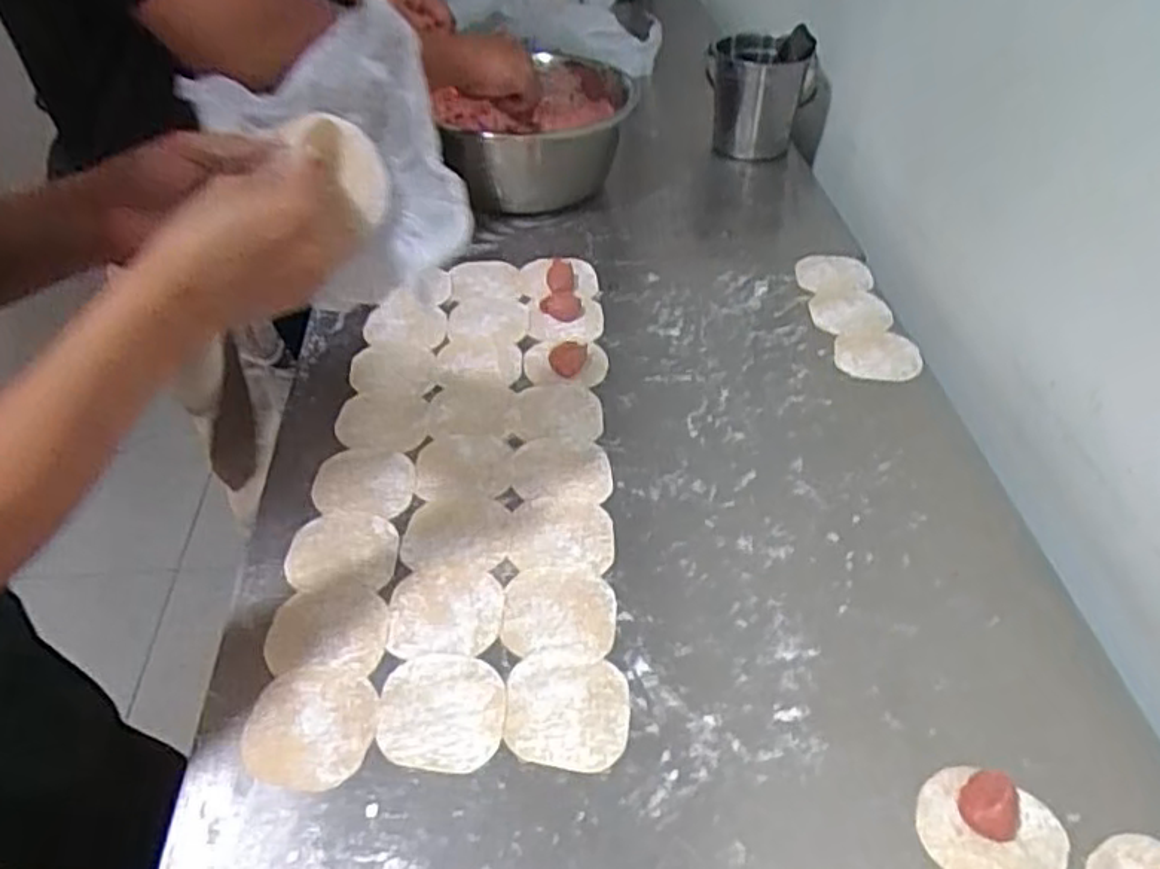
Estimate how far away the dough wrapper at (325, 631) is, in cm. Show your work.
Endpoints: (266, 633), (387, 633)
Real size ~ 8.4 cm
Apparent size = 387 - 266 = 121 px
Focal length ~ 880 px
Depth = focal length * real size / apparent size = 880 * 8.4 / 121 = 61.1 cm
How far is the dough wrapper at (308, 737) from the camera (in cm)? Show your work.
Endpoints: (241, 731), (375, 731)
Real size ~ 8.5 cm
Apparent size = 375 - 241 = 134 px
Depth = focal length * real size / apparent size = 880 * 8.5 / 134 = 55.8 cm
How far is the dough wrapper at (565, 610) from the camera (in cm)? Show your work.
Endpoints: (503, 615), (617, 615)
Real size ~ 8.2 cm
Apparent size = 617 - 503 = 114 px
Depth = focal length * real size / apparent size = 880 * 8.2 / 114 = 63.3 cm
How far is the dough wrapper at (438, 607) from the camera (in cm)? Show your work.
Endpoints: (389, 606), (504, 606)
Real size ~ 8.1 cm
Apparent size = 504 - 389 = 115 px
Depth = focal length * real size / apparent size = 880 * 8.1 / 115 = 62.0 cm
